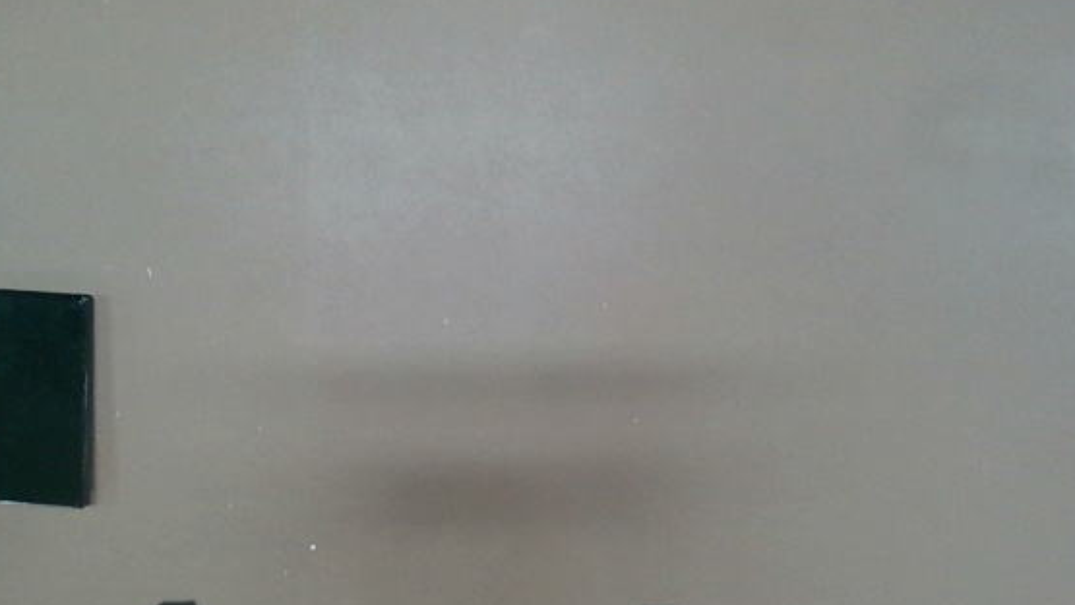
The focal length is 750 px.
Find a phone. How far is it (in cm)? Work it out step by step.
Pixel: (41, 396)
Edges: (40, 291), (40, 503)
Size in the image = 503 − 291 = 212 px
Real size ≈ 15.6 cm
Depth = focal length × real size ÷ size in the image = 750 × 15.6 ÷ 212 = 55.2 cm
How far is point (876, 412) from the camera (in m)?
0.551
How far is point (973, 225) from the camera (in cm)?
53.2
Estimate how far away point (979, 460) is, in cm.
55.7
